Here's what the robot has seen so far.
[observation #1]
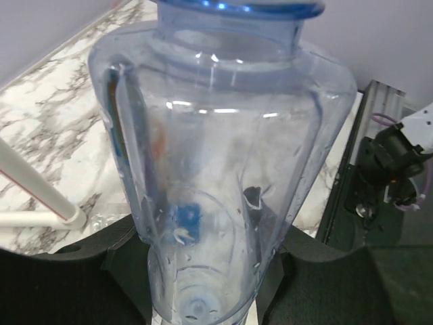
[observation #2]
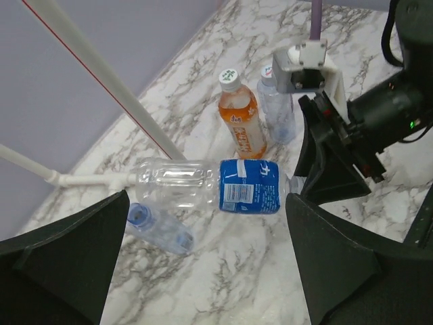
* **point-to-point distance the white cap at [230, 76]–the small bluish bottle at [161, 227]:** 24.7 centimeters.
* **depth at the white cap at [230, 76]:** 38.2 centimeters.
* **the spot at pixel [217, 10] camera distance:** 87.1 centimeters.
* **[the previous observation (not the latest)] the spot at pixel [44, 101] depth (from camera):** 56.1 centimeters.
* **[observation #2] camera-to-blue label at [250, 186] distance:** 30.0 centimeters.
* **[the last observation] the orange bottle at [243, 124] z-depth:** 43.9 centimeters.
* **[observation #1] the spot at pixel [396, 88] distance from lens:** 69.6 centimeters.
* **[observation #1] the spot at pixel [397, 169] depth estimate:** 45.0 centimeters.
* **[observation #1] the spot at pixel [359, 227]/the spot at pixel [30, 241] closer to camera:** The spot at pixel [30, 241].
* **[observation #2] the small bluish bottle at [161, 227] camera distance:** 40.5 centimeters.
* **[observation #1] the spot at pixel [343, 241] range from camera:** 48.6 centimeters.
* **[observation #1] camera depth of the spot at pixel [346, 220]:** 50.7 centimeters.
